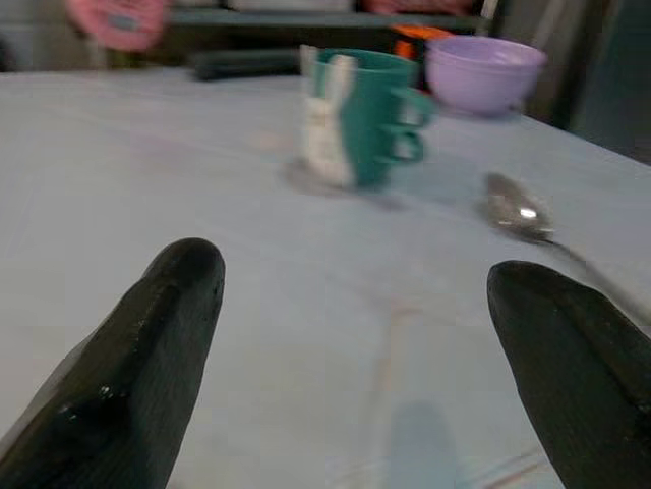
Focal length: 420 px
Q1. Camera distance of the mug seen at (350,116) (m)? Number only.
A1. 0.284

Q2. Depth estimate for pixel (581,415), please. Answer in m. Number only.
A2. 0.067

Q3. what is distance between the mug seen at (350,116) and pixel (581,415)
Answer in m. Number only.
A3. 0.248

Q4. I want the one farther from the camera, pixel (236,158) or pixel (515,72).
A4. pixel (515,72)

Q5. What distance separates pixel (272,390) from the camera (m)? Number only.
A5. 0.175

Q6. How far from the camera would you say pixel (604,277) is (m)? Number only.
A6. 0.261

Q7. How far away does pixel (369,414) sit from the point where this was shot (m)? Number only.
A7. 0.170

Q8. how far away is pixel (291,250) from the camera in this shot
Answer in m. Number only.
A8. 0.262

